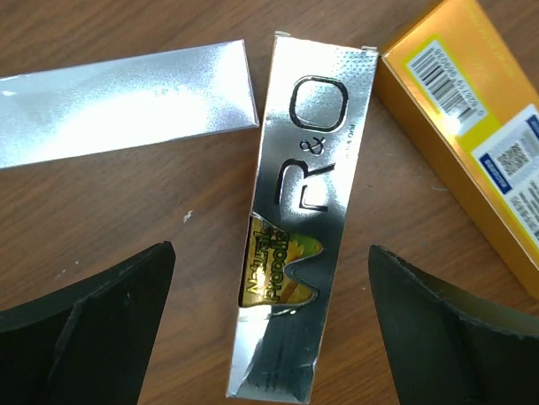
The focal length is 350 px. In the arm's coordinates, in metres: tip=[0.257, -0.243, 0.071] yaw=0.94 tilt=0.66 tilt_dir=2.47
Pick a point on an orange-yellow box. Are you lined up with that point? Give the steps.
Orange-yellow box: pixel (451, 81)
Where the gripper would land if it went straight down: (270, 237)
Offset right in the picture: about 0.083 m
Offset up in the picture: about 0.074 m
Picture right, in the arm's axes = (cos(yaw), sin(yaw)) = (cos(0.94), sin(0.94)) = (0.590, 0.808)
Picture up, in the arm's axes = (-sin(yaw), cos(yaw)) = (-0.808, 0.590)
Move = offset right * picture right + offset up * picture up = 0.083 * (0.590, 0.808) + 0.074 * (-0.808, 0.590) = (-0.011, 0.111) m
Goal = tip + move = (0.257, -0.243) + (-0.011, 0.111) = (0.246, -0.132) m
Length of the move = sqrt((-0.011)^2 + 0.111^2) = 0.112 m
Lined up (within 0.02 m)? 0.112 >= 0.02, so no
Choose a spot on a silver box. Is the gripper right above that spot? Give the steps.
Silver box: pixel (91, 108)
Where the gripper would land if it went straight down: (270, 237)
Offset right in the picture: about -0.076 m
Offset up in the picture: about 0.061 m
Picture right, in the arm's axes = (cos(yaw), sin(yaw)) = (cos(0.94), sin(0.94)) = (0.590, 0.808)
Picture up, in the arm's axes = (-sin(yaw), cos(yaw)) = (-0.808, 0.590)
Move = offset right * picture right + offset up * picture up = -0.076 * (0.590, 0.808) + 0.061 * (-0.808, 0.590) = (-0.094, -0.025) m
Goal = tip + move = (0.257, -0.243) + (-0.094, -0.025) = (0.163, -0.268) m
Length of the move = sqrt((-0.094)^2 + (-0.025)^2) = 0.097 m
Lined up (within 0.02 m)? 0.097 >= 0.02, so no
